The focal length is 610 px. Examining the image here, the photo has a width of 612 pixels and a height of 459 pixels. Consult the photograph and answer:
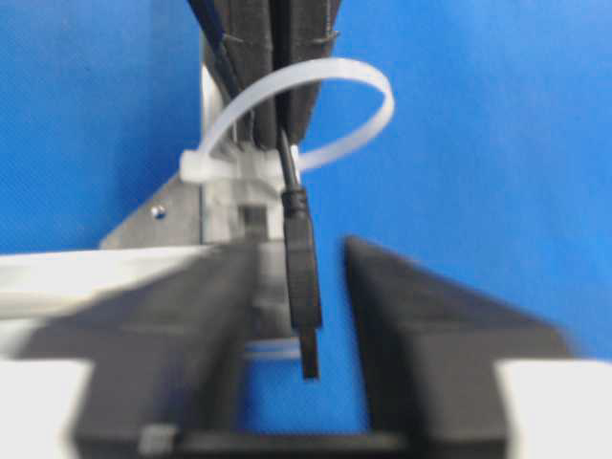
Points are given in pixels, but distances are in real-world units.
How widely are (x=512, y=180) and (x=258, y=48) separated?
4.68 inches

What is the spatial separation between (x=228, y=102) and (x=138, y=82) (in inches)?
2.18

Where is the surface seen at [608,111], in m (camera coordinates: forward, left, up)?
(0.235, -0.122, 0.044)

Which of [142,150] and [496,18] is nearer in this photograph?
[142,150]

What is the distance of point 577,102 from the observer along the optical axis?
236 mm

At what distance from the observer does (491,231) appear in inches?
8.35

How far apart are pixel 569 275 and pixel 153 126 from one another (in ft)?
0.505

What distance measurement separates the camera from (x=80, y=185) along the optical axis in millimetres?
207

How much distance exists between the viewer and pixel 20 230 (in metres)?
0.200

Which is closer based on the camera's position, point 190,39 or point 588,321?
point 588,321

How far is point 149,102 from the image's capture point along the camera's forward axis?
0.221 meters

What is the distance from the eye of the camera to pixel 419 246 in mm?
208

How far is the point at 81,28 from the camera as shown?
0.232 metres

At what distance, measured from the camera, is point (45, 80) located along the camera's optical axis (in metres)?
0.222

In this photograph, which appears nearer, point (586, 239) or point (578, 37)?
point (586, 239)

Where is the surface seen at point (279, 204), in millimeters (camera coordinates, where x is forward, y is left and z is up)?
(176, 5, 6)

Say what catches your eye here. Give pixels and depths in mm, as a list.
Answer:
- plug [304, 287]: 156 mm
